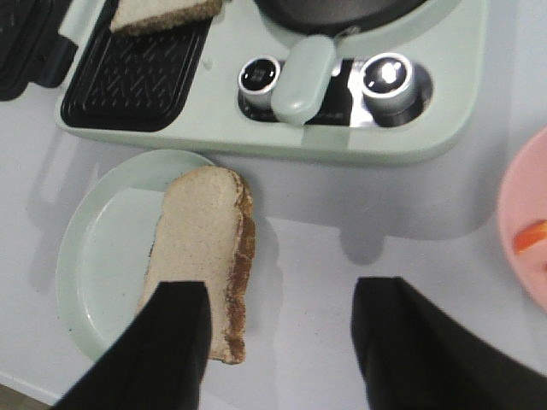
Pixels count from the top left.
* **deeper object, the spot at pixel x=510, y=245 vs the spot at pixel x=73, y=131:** The spot at pixel x=73, y=131
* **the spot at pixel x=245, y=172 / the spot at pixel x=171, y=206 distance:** 6.7 centimetres
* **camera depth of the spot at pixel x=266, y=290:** 31.3 centimetres
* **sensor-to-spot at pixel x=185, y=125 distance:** 31.9 centimetres
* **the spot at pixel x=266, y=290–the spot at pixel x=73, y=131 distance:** 21.8 centimetres
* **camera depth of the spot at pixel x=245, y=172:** 35.4 centimetres
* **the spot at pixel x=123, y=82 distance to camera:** 37.0 centimetres
